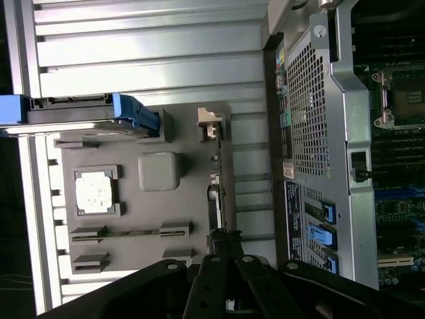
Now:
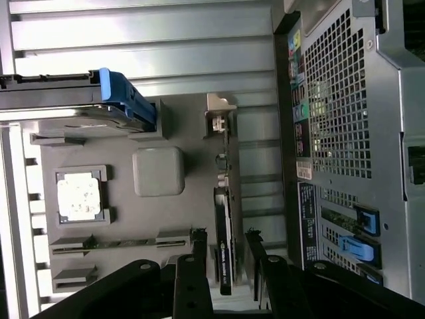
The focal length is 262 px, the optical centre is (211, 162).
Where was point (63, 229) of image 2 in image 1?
[80, 220]
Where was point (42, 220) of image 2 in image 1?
[62, 213]
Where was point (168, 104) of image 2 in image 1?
[170, 112]
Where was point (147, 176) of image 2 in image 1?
[149, 175]
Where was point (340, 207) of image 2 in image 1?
[314, 201]
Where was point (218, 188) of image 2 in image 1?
[213, 185]
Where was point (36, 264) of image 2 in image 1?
[57, 250]
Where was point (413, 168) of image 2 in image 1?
[355, 169]
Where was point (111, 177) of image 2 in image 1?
[121, 176]
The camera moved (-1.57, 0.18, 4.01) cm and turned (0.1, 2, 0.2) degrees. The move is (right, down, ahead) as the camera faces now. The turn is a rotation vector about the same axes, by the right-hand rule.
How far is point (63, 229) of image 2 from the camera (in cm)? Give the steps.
Match in image 1: (80, 220)
Lens distortion: small
Corrected for the turn = (80, 220) rotated by (-0.1, -2, -0.2) degrees = (69, 222)
Disparity in y = 222 - 229 = -7 px, too small to triangulate
Depth by eye ≈ 28.5 cm
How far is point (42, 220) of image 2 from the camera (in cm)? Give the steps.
Match in image 1: (62, 213)
Lens distortion: small
Corrected for the turn = (62, 213) rotated by (-0.1, -2, -0.2) degrees = (50, 215)
Disparity in x = 50 - 42 = 8 px, too small to triangulate
Depth by eye ≈ 29.4 cm
